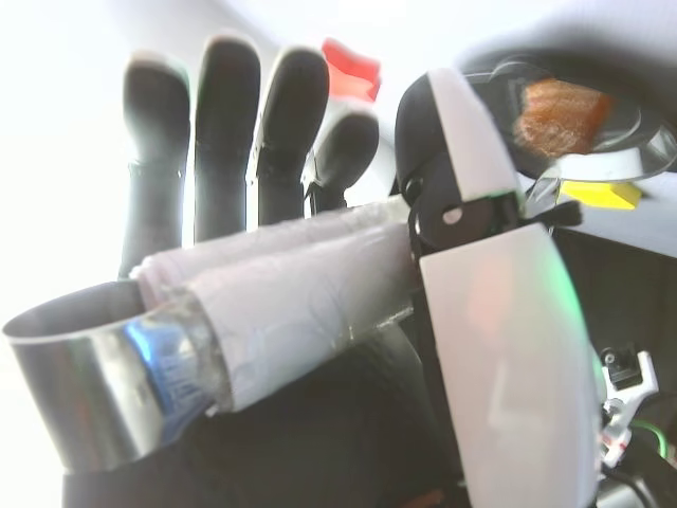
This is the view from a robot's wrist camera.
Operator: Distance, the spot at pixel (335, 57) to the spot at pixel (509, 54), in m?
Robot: 0.113 meters.
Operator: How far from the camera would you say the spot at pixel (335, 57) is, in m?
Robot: 0.222 meters.
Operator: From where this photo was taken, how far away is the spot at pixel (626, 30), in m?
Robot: 0.118 meters.
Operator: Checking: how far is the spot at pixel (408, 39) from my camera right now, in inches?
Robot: 7.2 inches.
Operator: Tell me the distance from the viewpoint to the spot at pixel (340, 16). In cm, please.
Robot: 18.4 centimeters.
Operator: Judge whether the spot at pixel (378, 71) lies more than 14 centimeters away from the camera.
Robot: Yes.
